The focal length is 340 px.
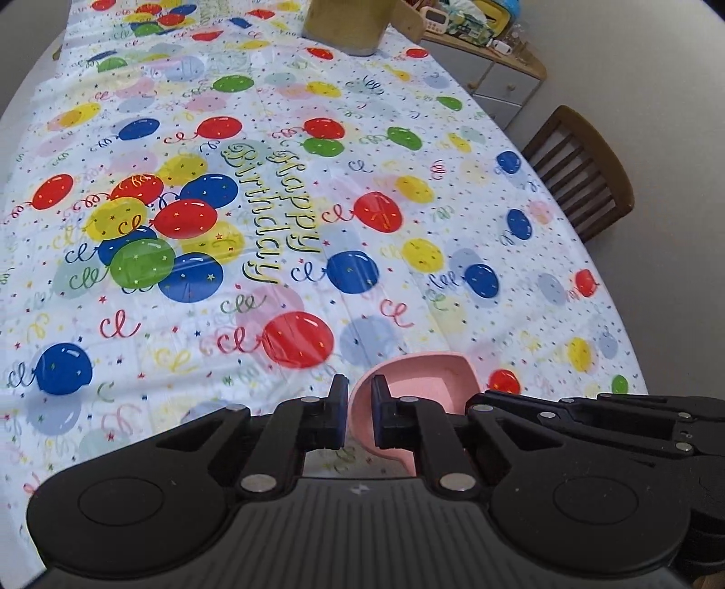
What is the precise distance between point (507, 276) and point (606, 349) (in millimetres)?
188

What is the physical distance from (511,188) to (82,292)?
1.608 feet

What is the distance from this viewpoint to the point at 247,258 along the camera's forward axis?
24.3 cm

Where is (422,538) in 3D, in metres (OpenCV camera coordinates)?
(0.011, 0.039, 0.045)

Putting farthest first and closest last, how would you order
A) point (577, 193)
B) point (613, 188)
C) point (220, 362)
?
point (577, 193), point (613, 188), point (220, 362)

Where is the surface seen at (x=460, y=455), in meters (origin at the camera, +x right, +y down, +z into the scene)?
(0.023, 0.034, 0.069)

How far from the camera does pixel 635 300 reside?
2.711ft

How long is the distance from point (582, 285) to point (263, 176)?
1.339 ft

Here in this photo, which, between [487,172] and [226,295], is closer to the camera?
[226,295]

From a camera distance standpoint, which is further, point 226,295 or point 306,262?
point 306,262

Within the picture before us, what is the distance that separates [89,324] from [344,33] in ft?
1.715

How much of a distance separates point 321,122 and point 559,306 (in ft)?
1.126

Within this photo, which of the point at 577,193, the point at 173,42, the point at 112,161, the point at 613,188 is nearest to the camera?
the point at 112,161

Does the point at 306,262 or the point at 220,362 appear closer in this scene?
the point at 220,362

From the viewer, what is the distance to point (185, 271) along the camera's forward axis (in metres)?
0.222

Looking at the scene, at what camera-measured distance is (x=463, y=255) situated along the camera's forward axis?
1.051 feet

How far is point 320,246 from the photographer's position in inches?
10.57

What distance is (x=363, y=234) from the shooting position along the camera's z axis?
288mm

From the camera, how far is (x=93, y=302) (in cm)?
18.7

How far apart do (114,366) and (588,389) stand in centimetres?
44.6

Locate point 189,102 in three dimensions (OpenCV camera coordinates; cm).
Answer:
(-18.6, -22.0, 29.3)

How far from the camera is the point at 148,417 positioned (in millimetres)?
175

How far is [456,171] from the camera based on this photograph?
14.96 inches
